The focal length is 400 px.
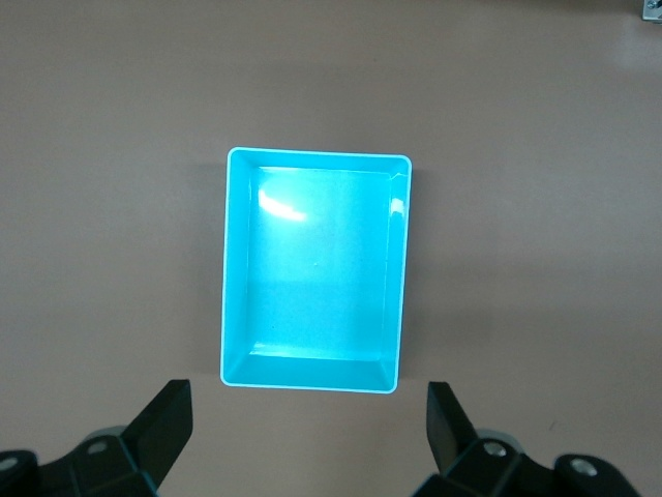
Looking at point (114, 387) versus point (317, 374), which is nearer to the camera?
point (317, 374)

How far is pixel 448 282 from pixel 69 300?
1.983ft

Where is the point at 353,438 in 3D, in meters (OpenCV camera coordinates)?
(0.031, 0.304, 0.654)

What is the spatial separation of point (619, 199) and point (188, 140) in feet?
2.25

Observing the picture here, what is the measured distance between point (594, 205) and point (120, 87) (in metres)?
0.77

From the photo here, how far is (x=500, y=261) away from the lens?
0.64m

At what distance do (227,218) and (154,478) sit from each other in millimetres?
432

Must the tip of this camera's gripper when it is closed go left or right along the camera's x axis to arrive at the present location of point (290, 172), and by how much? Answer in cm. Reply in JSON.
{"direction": "left", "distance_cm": 5.9}

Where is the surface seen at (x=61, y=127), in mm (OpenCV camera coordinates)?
(-423, -194, 616)

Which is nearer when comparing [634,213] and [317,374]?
[317,374]

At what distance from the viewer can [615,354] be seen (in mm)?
648

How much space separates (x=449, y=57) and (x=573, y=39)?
19.5 centimetres

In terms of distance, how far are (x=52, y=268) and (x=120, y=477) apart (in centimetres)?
67.4

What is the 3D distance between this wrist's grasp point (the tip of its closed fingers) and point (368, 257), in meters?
0.48

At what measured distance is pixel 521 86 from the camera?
24.37 inches

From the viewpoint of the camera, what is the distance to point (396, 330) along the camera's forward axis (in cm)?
55.3

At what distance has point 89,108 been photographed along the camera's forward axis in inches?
24.20

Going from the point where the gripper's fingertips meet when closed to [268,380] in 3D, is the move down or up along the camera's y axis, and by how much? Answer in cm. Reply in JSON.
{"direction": "down", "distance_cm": 11.6}

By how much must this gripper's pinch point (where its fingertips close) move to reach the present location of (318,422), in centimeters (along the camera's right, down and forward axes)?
(-1.6, 21.5, 48.7)

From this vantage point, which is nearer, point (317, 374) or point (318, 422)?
point (317, 374)

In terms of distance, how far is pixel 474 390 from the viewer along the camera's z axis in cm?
65.0

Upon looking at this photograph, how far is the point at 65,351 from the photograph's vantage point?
0.64 metres

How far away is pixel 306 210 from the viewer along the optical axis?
0.63m

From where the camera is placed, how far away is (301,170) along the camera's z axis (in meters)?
0.63

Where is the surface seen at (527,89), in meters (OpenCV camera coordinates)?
(0.300, -0.254, 0.620)
